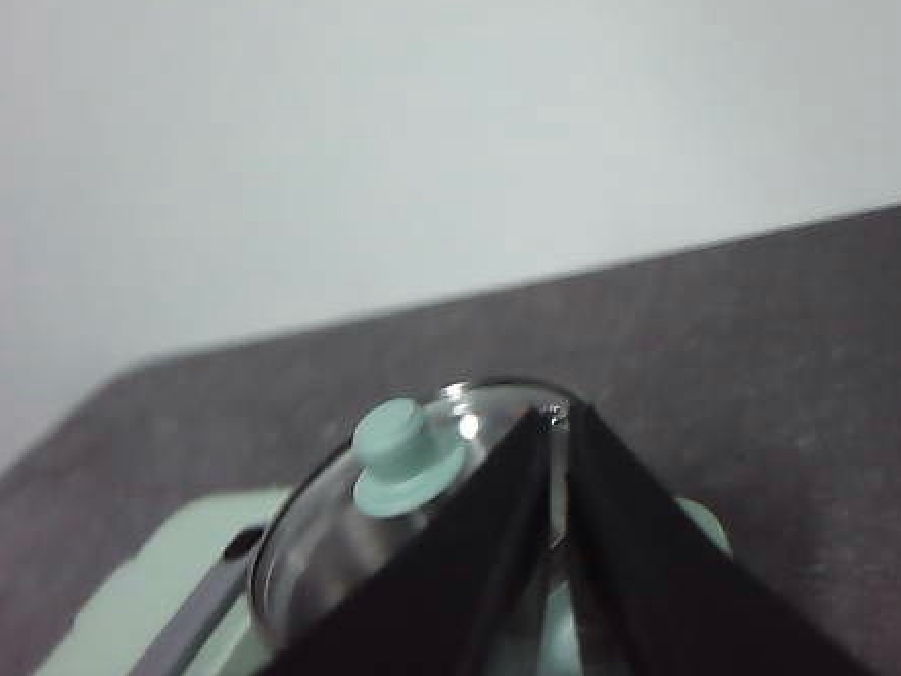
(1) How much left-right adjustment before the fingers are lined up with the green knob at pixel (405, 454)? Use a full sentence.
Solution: The sideways correction needed to align the end effector with the green knob at pixel (405, 454) is 58 millimetres to the left.
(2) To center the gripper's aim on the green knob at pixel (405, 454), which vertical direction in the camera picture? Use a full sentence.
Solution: The gripper, to aim squarely at the green knob at pixel (405, 454), must move in the image down.
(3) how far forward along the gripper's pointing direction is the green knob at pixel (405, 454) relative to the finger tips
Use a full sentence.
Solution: The approach-axis offset between the TCP and the green knob at pixel (405, 454) is 197 millimetres.
